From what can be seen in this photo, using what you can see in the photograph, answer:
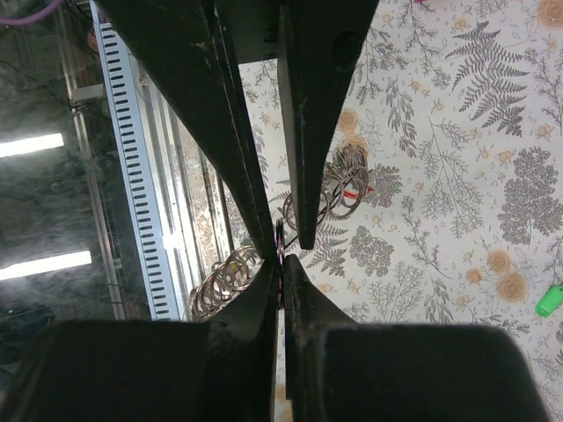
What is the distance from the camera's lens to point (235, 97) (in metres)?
0.087

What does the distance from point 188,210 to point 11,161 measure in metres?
0.260

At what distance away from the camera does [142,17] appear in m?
0.068

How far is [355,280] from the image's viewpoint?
47.4 cm

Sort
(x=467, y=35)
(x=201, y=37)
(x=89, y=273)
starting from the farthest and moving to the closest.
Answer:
(x=89, y=273), (x=467, y=35), (x=201, y=37)

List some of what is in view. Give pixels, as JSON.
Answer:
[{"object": "keyring", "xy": [280, 252]}]

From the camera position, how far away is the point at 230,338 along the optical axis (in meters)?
0.039

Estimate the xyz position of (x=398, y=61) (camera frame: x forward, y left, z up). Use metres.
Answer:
(0.449, -0.150, 0.202)

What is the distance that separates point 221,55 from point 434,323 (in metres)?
0.484

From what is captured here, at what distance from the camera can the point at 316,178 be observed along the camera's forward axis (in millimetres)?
114

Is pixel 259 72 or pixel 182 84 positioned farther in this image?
pixel 259 72

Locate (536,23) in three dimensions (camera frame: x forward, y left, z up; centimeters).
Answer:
(44.0, -32.5, 24.8)

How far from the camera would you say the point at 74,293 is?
0.490 meters

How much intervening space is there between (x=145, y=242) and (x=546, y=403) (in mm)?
605

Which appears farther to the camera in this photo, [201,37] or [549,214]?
[549,214]

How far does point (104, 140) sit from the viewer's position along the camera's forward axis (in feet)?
1.547

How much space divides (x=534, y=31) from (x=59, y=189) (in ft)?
2.203

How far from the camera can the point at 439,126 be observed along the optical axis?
0.454 m
